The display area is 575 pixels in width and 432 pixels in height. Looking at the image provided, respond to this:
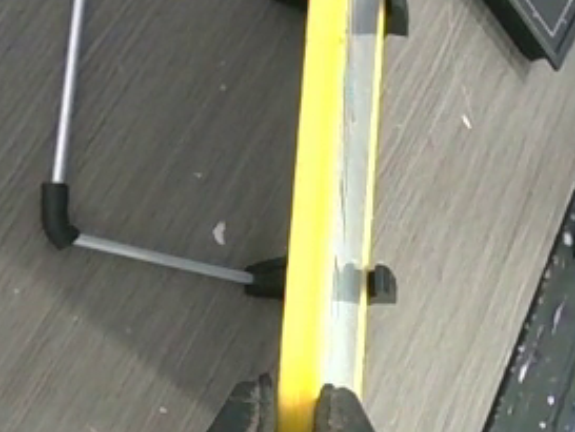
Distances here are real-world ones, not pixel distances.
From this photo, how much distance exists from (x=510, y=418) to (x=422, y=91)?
188 mm

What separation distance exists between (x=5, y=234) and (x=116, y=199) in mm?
51

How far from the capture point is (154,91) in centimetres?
40.1

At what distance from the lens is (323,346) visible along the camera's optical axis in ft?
0.454

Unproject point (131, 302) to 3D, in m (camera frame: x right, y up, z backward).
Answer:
(-0.064, -0.036, -0.376)

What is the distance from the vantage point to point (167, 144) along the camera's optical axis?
40.0 centimetres

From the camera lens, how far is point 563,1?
567mm

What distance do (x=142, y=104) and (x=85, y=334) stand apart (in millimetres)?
102

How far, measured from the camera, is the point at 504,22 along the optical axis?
55.3cm

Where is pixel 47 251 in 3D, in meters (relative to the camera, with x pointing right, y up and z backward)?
(-0.094, -0.015, -0.358)

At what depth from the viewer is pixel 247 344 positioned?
40.6 cm

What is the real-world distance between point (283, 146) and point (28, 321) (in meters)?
0.152

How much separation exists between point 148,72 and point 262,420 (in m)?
0.299

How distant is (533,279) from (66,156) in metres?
0.294

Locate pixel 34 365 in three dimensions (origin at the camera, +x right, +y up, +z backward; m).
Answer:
(-0.096, -0.058, -0.346)

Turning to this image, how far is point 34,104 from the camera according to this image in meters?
0.366

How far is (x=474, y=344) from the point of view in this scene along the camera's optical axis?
1.627ft

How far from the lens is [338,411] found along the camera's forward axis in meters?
0.123
